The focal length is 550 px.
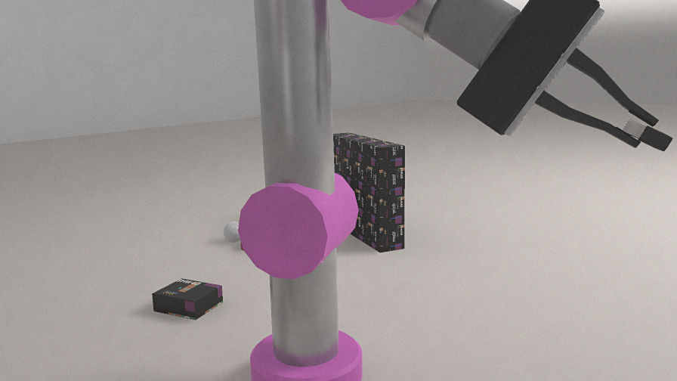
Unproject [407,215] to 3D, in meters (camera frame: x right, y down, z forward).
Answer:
(0.165, 0.060, 1.322)

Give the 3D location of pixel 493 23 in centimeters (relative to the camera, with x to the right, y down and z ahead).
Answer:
(13.7, -14.7, 49.1)

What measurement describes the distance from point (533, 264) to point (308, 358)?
0.544 meters

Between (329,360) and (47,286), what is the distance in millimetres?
578

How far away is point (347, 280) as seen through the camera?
0.927 meters

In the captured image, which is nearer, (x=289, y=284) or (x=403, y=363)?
(x=289, y=284)

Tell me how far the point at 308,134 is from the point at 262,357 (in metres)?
0.257

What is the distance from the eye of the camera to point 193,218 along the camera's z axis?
1335 millimetres

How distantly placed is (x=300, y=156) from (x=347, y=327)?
31.1cm

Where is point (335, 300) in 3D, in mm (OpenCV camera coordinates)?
(-3, 120, 606)

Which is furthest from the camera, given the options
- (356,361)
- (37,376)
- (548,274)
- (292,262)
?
(548,274)

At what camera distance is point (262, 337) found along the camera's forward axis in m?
0.737

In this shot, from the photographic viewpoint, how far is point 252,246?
22.20 inches

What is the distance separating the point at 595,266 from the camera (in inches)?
38.14

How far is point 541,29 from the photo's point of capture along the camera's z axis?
49.4cm

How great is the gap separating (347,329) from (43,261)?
65.0 cm

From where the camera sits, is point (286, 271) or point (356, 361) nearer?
point (286, 271)

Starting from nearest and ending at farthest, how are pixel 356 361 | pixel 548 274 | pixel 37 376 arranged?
pixel 356 361 → pixel 37 376 → pixel 548 274

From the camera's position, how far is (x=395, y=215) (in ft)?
3.476

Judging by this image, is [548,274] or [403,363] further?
[548,274]

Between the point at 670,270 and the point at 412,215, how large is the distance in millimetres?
548

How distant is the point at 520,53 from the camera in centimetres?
50.1

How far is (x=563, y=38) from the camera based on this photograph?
487 millimetres
